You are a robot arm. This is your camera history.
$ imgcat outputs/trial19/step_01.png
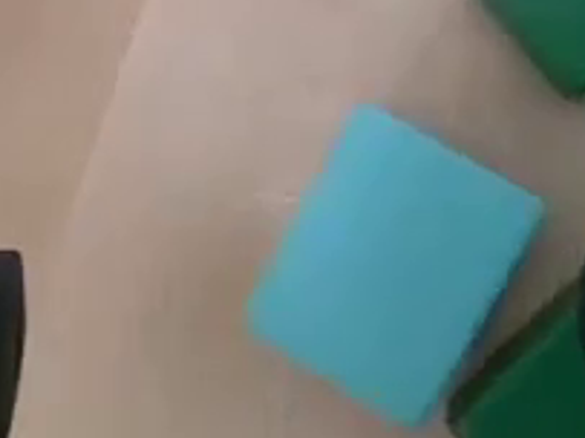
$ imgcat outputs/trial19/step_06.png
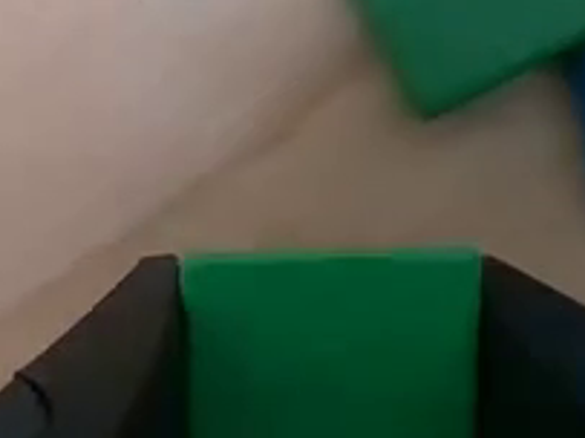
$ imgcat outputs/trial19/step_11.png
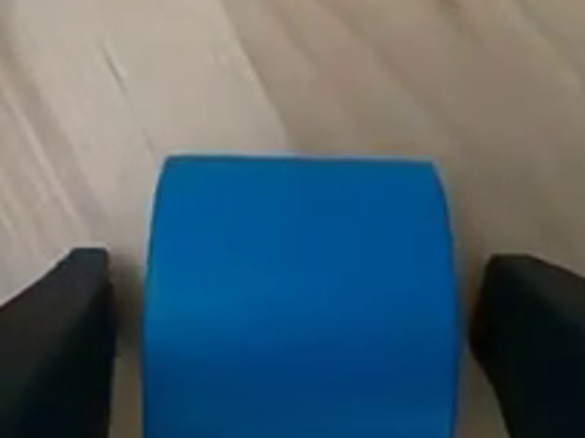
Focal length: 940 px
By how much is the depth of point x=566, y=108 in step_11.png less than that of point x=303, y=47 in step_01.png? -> 38 mm.
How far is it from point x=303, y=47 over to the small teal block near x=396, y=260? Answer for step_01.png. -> 39 mm.
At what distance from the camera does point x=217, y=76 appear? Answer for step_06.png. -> 125 mm.
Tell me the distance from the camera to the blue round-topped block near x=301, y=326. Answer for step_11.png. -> 85 mm.
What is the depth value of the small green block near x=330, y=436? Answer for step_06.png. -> 94 mm.
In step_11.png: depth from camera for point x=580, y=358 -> 89 mm.
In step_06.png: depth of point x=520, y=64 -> 111 mm.
